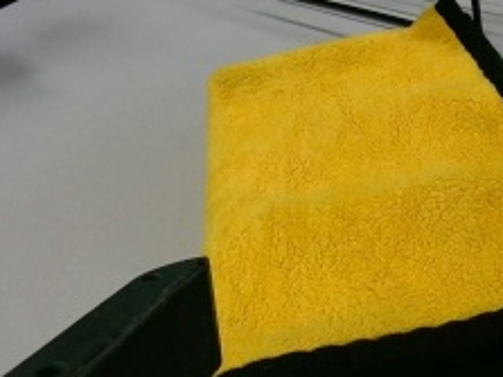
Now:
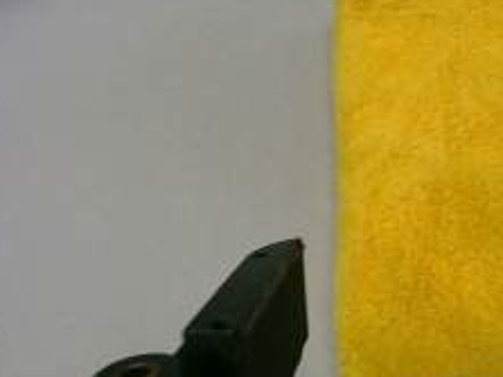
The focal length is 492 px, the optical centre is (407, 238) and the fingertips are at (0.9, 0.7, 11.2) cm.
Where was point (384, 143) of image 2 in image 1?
[236, 192]
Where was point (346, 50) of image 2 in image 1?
[214, 130]
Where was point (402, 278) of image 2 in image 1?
[243, 289]
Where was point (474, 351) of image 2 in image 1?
[289, 329]
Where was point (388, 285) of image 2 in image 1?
[231, 296]
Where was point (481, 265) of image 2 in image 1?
[304, 266]
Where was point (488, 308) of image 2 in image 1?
[308, 297]
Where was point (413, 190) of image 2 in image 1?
[253, 222]
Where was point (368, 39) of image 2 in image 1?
[233, 119]
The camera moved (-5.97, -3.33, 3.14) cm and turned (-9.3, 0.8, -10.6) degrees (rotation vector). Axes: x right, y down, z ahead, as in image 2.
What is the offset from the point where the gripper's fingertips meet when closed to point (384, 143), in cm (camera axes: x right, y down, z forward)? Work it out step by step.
In image 1: (236, 192)
Lens distortion: small
Corrected for the turn = (236, 192) rotated by (9.3, -0.8, 10.6) degrees = (242, 76)
Parallax in x = 242 - 384 = -142 px
Pixels from centre = 242 - 407 = -165 px
Depth = (focal length × move right - pixels from centre × move ahead) / parallax = (492 × (-5.97) - (-165) × 3.14) / (-142) = (-2937.24 - (-518.1)) / (-142) = -2419.14 / (-142) = 17.0 cm
Right of the camera = (x - centre x) × depth / focal length = (384 - 407) × 17.0 / 492 = -0.8 cm
Down from the camera = (y - centre y) × depth / focal length = (143 - 238) × 17.0 / 492 = -3.3 cm
From the fingertips = (right, down, depth) - fingertips = (-0.8, -3.3, 17.0) - (0.9, 0.7, 11.2) = (-1.7, -4.0, 5.8) cm
Would the fingertips close on that exact spot? no
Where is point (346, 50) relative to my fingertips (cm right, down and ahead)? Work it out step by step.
In image 1: (214, 130)
Lens distortion: small
Corrected for the turn = (214, 130) rotated by (9.3, -0.8, 10.6) degrees = (227, 5)
Parallax in x = 227 - 346 = -119 px
Pixels from centre = 227 - 407 = -180 px
Depth = (focal length × move right - pixels from centre × move ahead) / parallax = (492 × (-5.97) - (-180) × 3.14) / (-119) = (-2937.24 - (-565.2)) / (-119) = -2372.04 / (-119) = 19.9 cm
Right of the camera = (x - centre x) × depth / focal length = (346 - 407) × 19.9 / 492 = -2.5 cm
Down from the camera = (y - centre y) × depth / focal length = (50 - 238) × 19.9 / 492 = -7.6 cm
From the fingertips = (right, down, depth) - fingertips = (-2.5, -7.6, 19.9) - (0.9, 0.7, 11.2) = (-3.4, -8.3, 8.7) cm
Would the fingertips close on that exact spot? no
